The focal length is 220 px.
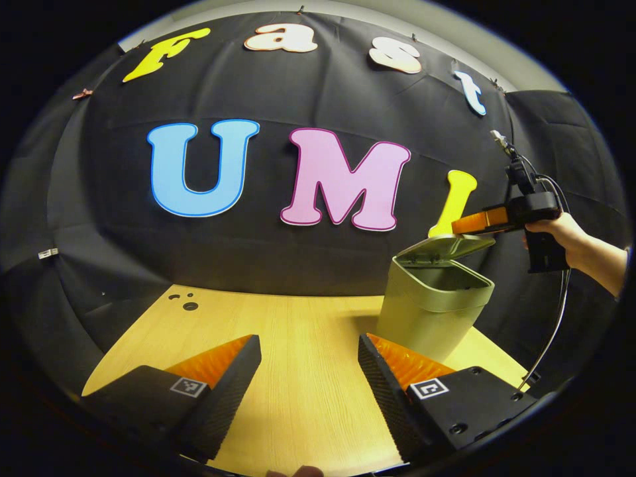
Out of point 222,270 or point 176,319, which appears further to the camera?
point 222,270

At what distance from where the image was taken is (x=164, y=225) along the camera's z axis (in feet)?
1.603

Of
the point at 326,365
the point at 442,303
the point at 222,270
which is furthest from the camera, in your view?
the point at 222,270

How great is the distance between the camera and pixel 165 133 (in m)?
0.390

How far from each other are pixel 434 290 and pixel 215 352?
0.324 m

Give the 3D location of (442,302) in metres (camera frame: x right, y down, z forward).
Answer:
(0.213, 0.120, 0.300)

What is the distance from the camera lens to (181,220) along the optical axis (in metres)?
0.498

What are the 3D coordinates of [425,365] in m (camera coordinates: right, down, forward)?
(0.061, 0.079, 0.086)

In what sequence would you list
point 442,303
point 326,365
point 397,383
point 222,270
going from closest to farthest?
point 397,383 → point 442,303 → point 326,365 → point 222,270

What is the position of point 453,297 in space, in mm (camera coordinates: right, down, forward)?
(234, 111, 298)

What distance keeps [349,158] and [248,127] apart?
282mm

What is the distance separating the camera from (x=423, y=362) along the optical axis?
90mm

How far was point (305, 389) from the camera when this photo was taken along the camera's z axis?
0.329 metres

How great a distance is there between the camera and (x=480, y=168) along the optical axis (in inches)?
24.61

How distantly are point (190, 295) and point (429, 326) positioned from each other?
2.242 ft

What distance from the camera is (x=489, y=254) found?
0.787 m

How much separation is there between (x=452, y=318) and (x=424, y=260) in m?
0.191

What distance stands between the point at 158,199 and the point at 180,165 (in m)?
0.123

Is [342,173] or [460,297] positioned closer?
[460,297]

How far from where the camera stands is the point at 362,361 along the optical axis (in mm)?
124

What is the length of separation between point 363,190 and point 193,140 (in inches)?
19.35

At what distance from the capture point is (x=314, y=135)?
0.492m

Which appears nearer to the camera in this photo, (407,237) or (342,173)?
(342,173)
